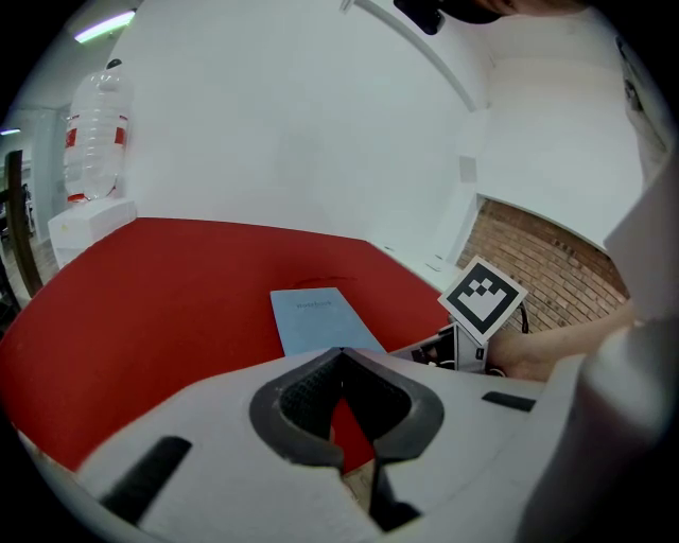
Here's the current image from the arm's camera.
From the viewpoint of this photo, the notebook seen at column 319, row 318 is 27.1cm away.
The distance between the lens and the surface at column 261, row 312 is 25.2cm.
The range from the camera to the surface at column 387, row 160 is 78.7cm.
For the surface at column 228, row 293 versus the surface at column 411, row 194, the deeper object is the surface at column 411, row 194.
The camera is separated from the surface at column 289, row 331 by 22.7cm.
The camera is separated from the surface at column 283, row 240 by 58.5cm.
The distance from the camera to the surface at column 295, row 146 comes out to 57.6cm.
